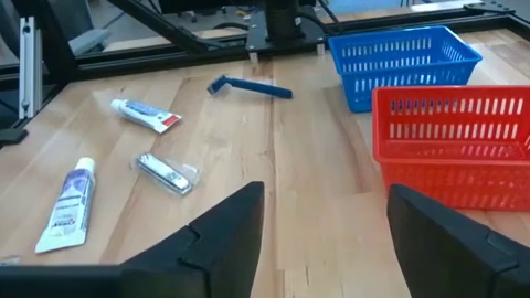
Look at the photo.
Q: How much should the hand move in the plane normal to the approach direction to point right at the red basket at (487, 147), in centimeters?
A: Right by 16.6cm, down by 7.5cm
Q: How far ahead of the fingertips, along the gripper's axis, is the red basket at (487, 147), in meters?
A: 0.216m
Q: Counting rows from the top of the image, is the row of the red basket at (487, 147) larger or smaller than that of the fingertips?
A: Smaller
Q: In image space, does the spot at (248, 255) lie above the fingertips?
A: No
